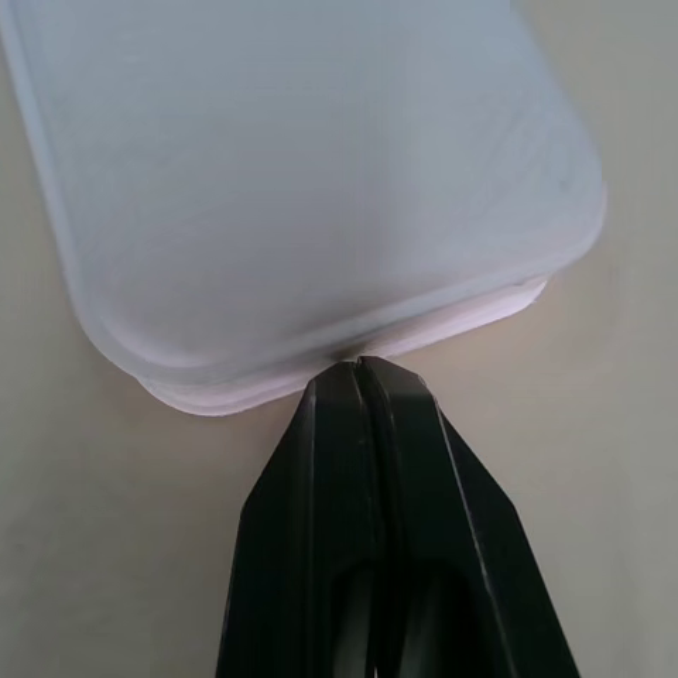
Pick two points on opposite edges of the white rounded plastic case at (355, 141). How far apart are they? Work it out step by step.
Real size ~ 9.0 cm
Edges: (52, 222), (559, 88)
Apparent size = sqrt((559 - 52)**2 + (222 - 88)**2) = 524 px
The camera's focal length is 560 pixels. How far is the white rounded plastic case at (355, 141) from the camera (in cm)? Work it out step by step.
Distance from the camera = focal length * real size / apparent size = 560 * 9.0 / 524 = 9.6 cm
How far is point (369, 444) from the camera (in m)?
0.067
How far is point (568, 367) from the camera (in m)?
0.107
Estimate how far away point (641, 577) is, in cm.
9.5
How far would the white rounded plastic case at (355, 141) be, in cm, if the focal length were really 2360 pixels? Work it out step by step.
Distance from the camera = focal length * real size / apparent size = 2360 * 9.0 / 524 = 40.5 cm
